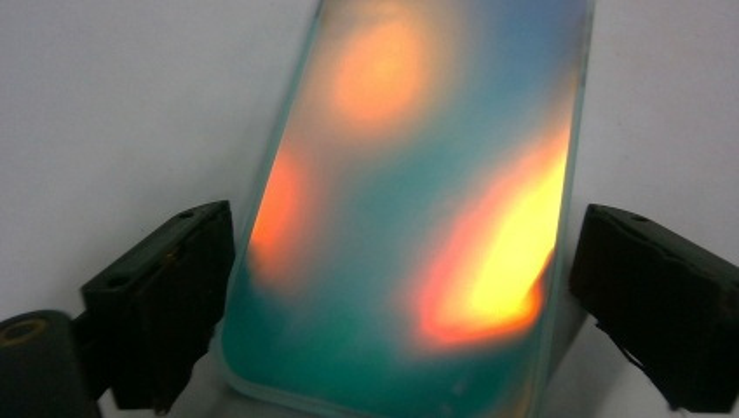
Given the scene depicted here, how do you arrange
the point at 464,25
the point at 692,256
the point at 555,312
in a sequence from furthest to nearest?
the point at 464,25, the point at 555,312, the point at 692,256

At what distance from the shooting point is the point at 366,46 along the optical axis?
11.2 centimetres

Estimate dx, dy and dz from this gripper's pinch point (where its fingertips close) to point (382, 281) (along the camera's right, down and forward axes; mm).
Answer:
(-6, 11, -17)

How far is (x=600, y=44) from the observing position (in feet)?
0.371

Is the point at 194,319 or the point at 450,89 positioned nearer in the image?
the point at 194,319

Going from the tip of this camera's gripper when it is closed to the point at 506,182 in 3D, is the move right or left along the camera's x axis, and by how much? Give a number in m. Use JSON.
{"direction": "right", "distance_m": 0.028}

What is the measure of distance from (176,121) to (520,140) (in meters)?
0.097

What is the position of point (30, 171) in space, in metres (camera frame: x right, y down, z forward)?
(-0.094, -0.011, 0.104)

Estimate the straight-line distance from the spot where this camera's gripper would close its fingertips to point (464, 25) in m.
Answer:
0.066

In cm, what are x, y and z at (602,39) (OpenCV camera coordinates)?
(7.0, -5.2, 11.3)

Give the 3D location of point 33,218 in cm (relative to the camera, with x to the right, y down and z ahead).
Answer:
(-9.0, 0.2, 10.1)

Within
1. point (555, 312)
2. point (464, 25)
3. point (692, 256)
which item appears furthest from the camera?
point (464, 25)

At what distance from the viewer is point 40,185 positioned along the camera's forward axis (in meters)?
0.103

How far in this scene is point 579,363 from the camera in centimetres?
9.2

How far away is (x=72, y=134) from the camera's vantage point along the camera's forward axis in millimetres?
106

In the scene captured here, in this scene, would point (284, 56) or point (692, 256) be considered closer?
point (692, 256)

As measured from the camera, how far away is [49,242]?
10.0 centimetres

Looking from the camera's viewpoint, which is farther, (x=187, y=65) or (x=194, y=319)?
(x=187, y=65)

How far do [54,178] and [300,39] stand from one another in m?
0.079

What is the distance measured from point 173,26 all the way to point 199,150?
0.042 meters

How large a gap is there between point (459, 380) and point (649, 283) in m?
0.043

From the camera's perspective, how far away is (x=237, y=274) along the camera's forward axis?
9.1cm

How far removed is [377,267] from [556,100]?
0.070m

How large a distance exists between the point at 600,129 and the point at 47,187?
155 millimetres

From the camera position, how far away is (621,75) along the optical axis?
11.1 cm

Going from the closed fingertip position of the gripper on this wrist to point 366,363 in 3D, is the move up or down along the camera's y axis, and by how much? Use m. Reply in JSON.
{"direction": "down", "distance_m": 0.027}

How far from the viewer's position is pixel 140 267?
0.062 m
